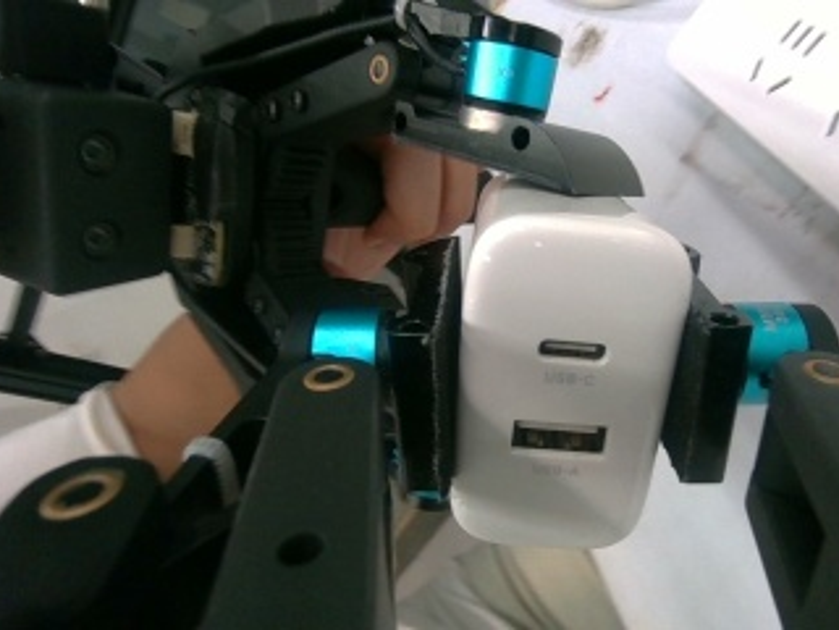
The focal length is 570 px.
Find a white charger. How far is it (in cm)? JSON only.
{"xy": [580, 274], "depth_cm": 8.3}
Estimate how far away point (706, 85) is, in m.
0.209
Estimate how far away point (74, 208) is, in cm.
12.5
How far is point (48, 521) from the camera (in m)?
0.053
